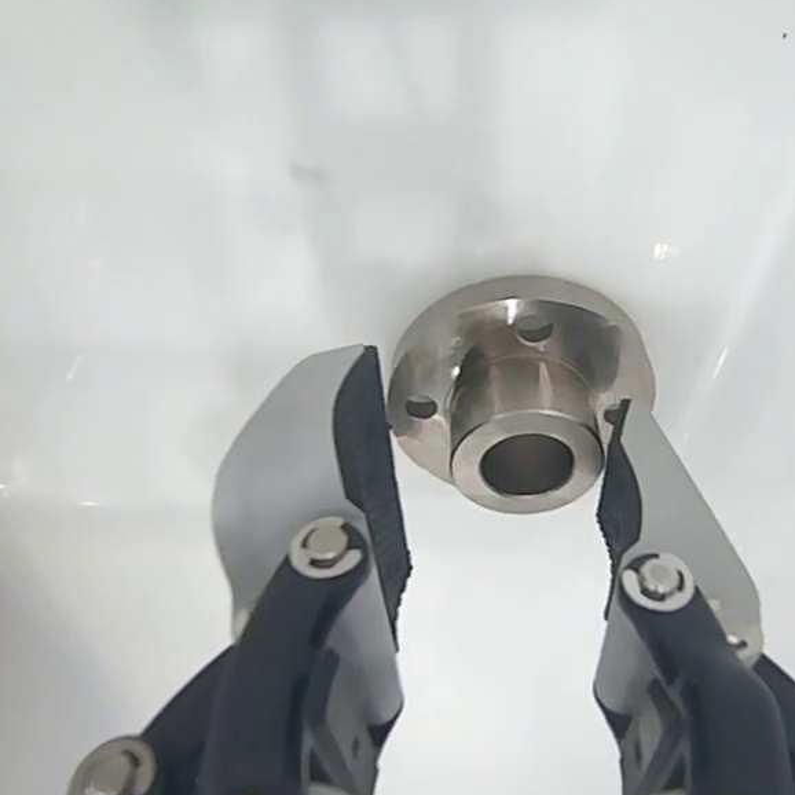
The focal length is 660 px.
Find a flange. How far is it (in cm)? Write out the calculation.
Location: (508, 378)
Endpoints: (445, 480), (587, 289)
Size in pixels = sqrt((587 - 445)^2 + (480 - 289)^2) = 238 px
Real size ≈ 4.5 cm
Distance from the camera = focal length * real size / size in pixels = 660 * 4.5 / 238 = 12.5 cm
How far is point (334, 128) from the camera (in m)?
0.10
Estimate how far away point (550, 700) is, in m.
0.27
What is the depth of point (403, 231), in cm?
11.6
